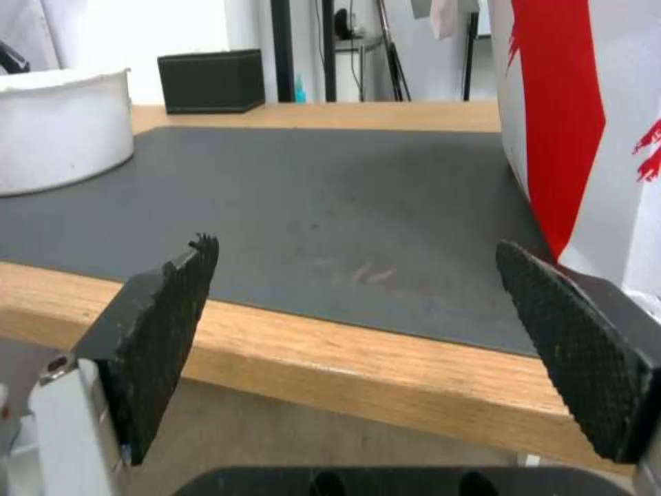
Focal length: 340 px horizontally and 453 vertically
**Quick one: depth of the spot at pixel (x=317, y=265)?**
25.3 cm.

**Report the depth value at the bag @ (x=571, y=102).**
17.2 cm.

**Which is nearer to the camera, would you say: the spot at pixel (x=608, y=76) or the spot at pixel (x=536, y=199)?**
The spot at pixel (x=608, y=76).

